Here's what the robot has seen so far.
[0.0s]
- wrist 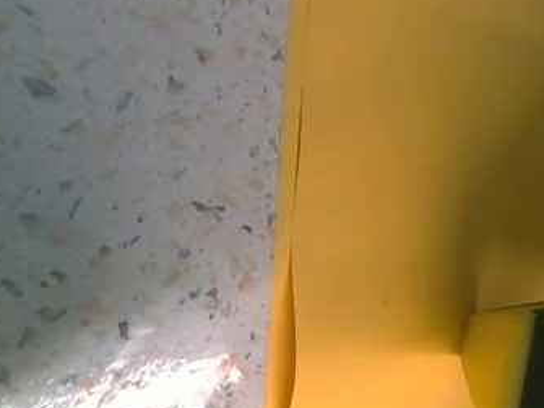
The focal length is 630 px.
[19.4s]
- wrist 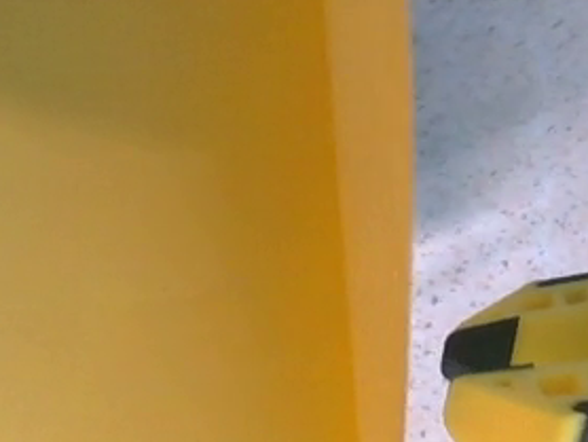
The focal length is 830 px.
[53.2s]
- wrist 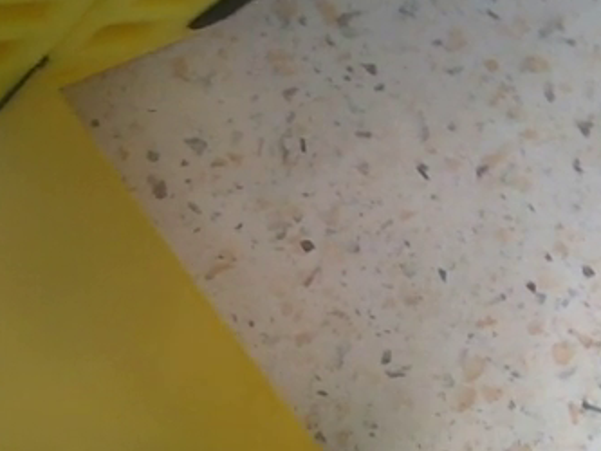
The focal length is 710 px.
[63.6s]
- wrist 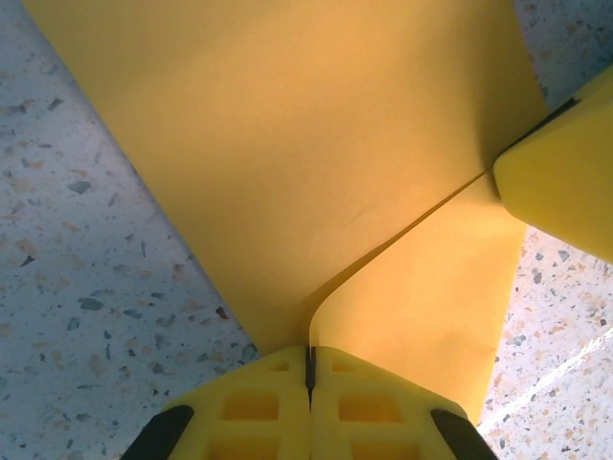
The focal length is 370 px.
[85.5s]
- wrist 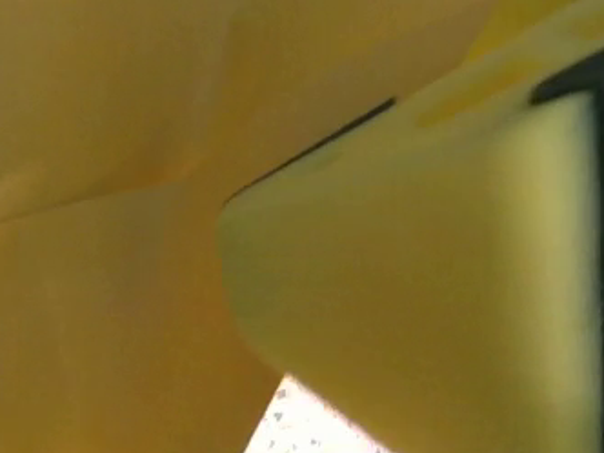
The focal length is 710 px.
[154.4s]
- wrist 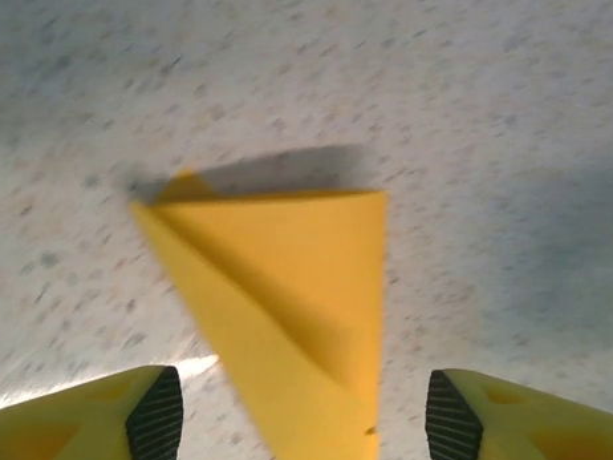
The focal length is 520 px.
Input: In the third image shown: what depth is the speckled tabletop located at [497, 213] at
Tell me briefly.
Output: 11.6 centimeters.
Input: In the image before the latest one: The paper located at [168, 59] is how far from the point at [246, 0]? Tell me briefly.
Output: ~1.8 centimeters
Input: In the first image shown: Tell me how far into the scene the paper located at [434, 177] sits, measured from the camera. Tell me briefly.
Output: Approximately 14.7 centimeters.
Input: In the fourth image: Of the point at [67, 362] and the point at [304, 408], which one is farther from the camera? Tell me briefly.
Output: the point at [67, 362]
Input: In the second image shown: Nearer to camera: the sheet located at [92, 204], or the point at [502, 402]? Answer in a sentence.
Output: The sheet located at [92, 204] is closest.
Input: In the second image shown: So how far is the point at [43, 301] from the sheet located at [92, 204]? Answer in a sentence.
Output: I'd say 2.3 centimeters.
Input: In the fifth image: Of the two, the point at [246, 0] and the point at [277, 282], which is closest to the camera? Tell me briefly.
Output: The point at [277, 282].
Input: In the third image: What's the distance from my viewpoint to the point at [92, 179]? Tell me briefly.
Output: Maybe 11.9 centimeters.
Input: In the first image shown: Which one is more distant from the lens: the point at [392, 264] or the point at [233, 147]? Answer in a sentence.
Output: The point at [392, 264] is further away.
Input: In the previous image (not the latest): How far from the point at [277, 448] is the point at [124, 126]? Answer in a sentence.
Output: It's about 6.4 centimeters.
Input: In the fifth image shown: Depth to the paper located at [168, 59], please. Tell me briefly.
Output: Approximately 10.7 centimeters.
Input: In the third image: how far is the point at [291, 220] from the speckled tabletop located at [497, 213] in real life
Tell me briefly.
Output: 3.3 centimeters
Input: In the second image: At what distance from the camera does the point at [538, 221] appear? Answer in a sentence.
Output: The camera is 37.2 centimeters from the point at [538, 221].
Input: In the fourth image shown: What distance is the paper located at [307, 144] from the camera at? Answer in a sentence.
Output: Its depth is about 8.6 centimeters.
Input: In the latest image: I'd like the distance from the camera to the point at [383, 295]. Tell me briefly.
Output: Approximately 21.3 centimeters.
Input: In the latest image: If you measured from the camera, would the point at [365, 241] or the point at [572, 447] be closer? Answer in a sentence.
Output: The nearer one is the point at [572, 447].
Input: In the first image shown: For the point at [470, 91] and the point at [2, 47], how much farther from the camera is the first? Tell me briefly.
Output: Close to 5.1 centimeters.
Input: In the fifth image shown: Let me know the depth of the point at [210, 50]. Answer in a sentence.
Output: I'd estimate 11.2 centimeters.
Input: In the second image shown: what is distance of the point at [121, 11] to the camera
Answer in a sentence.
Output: It's about 14.3 centimeters away.
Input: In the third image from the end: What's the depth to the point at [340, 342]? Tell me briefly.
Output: About 9.4 centimeters.
